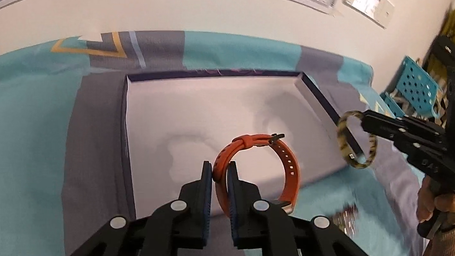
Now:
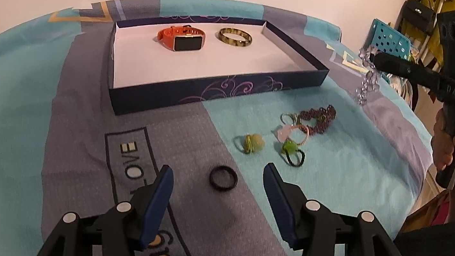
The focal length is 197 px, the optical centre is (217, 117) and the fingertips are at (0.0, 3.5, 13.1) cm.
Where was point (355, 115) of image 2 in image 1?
[376, 202]
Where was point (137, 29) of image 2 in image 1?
[155, 84]
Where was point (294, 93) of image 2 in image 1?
[323, 190]
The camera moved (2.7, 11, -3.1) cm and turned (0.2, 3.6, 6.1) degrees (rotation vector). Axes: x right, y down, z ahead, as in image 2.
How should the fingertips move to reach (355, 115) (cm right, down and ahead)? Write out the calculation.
Same point in image 1: (376, 202)
Lens distortion: too large to triangulate
Depth ~ 24.9 cm
Right of the camera ~ 21.2 cm
Down from the camera ~ -0.4 cm
Offset = (right, down, depth) - fingertips = (21.2, -0.4, 24.9) - (0.0, 3.5, 13.1) = (21.2, -3.9, 11.8) cm
Between the fingers? no
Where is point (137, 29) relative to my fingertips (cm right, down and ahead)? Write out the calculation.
Same point in image 1: (155, 84)
Lens distortion: too large to triangulate
Depth ~ 28.1 cm
Right of the camera ~ -13.2 cm
Down from the camera ~ -14.5 cm
Offset = (right, down, depth) - fingertips = (-13.2, -14.5, 28.1) - (0.0, 3.5, 13.1) = (-13.2, -18.0, 15.0) cm
Between the fingers? no
